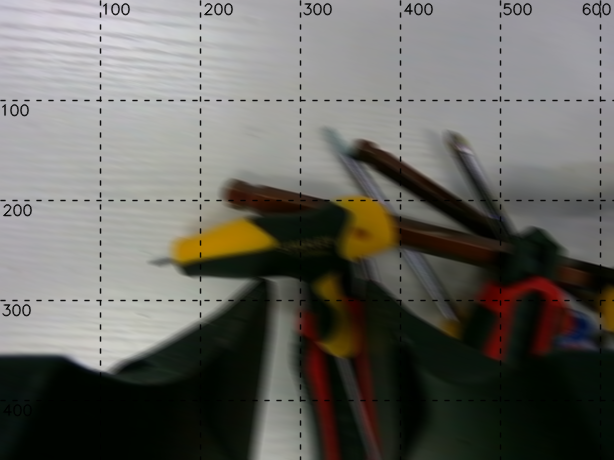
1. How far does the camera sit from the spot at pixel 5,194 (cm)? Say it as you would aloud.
fifteen centimetres
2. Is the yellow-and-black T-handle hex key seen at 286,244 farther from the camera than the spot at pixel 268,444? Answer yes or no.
no
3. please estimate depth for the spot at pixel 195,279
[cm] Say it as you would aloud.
sixteen centimetres
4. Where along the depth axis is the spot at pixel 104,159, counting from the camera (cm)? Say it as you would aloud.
fifteen centimetres
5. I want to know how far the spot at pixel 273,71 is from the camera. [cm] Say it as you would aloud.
fifteen centimetres
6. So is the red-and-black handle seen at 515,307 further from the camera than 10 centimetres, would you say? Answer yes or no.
yes
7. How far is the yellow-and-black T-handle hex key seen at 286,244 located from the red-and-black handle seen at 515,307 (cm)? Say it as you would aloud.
eight centimetres
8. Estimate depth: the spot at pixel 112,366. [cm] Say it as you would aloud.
seventeen centimetres
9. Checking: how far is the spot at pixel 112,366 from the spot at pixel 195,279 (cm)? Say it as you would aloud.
five centimetres
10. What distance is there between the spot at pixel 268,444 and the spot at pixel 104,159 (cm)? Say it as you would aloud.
thirteen centimetres
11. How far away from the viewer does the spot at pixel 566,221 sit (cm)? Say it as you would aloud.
seventeen centimetres
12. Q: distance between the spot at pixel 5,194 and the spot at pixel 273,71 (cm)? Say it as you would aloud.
eleven centimetres
